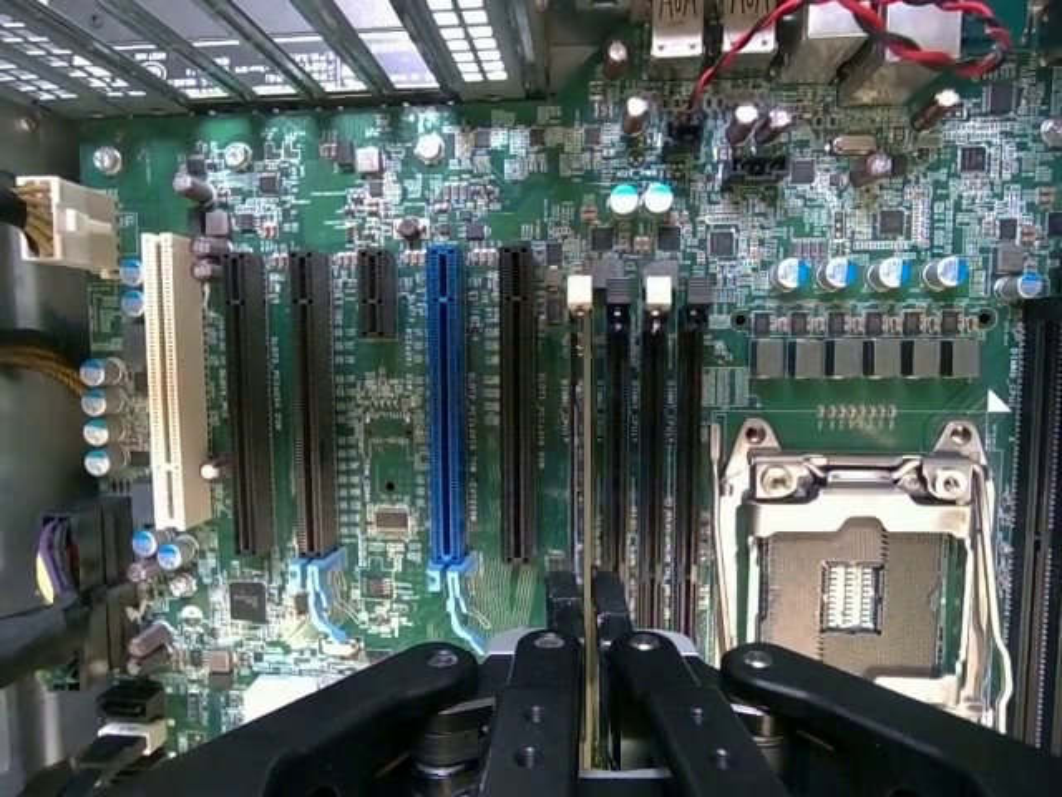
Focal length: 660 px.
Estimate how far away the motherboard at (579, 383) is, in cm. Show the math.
Real span ~ 27.2 cm
Opposite edges: (86, 397), (1024, 371)
Span in pixels = sqrt((1024 - 86)**2 + (397 - 371)**2) = 938 px
Depth = focal length * real span / span in pixels = 660 * 27.2 / 938 = 19.1 cm
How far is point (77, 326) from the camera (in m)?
0.202
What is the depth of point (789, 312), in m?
0.184
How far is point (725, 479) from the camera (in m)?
0.187
